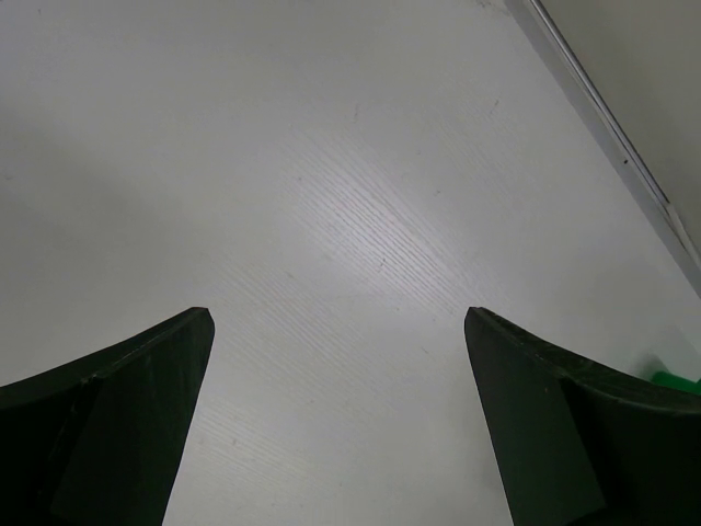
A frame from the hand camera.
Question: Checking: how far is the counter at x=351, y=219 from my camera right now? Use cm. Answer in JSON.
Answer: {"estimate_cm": 35.1}

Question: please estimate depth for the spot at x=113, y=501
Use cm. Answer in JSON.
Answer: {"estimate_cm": 9.0}

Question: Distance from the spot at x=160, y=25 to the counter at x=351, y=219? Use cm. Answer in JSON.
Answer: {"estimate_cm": 18.8}

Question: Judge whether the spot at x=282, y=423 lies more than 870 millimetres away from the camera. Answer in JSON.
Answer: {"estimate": false}

